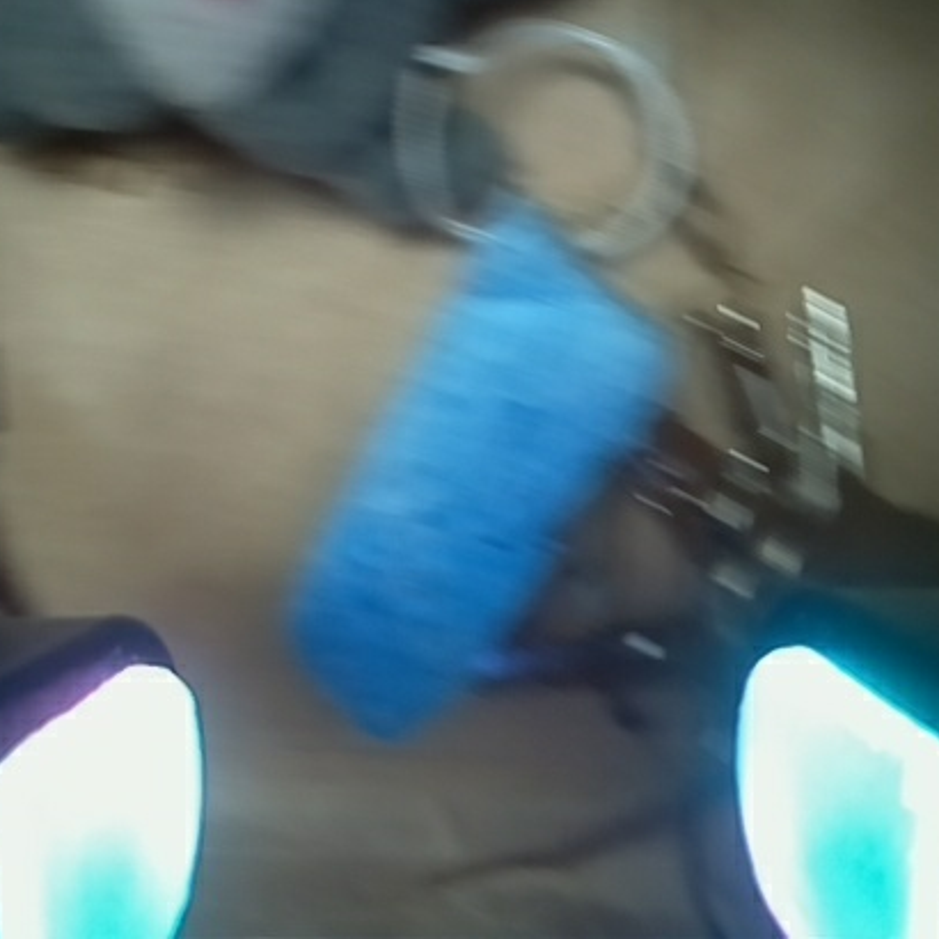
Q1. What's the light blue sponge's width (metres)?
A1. 0.027

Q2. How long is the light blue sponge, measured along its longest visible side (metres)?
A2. 0.066

